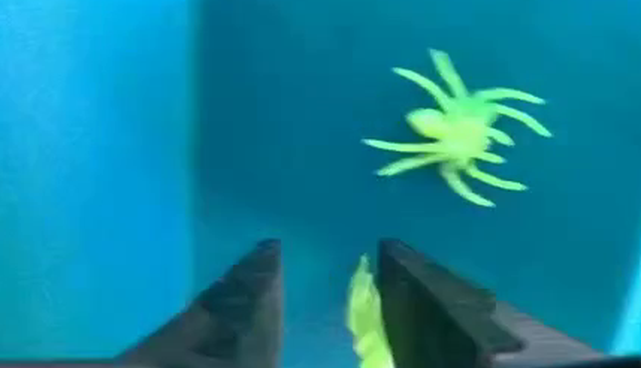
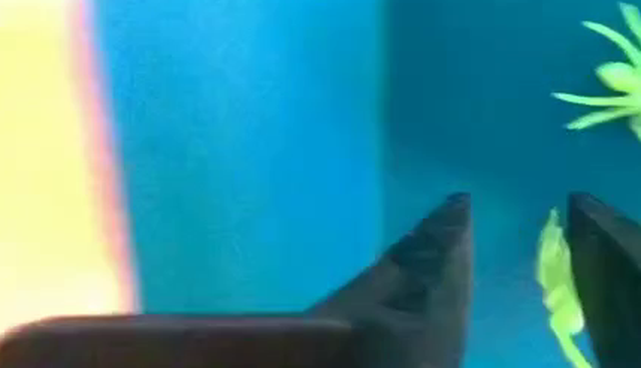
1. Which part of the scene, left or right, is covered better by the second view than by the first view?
Left
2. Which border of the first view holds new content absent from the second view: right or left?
Right
